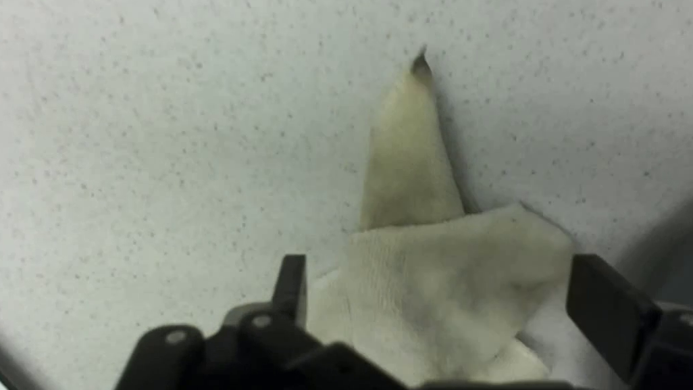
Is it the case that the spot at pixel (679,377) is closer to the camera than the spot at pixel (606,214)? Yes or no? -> Yes.
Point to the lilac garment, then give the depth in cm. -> Not in frame.
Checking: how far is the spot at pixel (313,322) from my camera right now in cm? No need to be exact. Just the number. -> 30
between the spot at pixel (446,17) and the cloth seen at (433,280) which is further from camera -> cloth seen at (433,280)
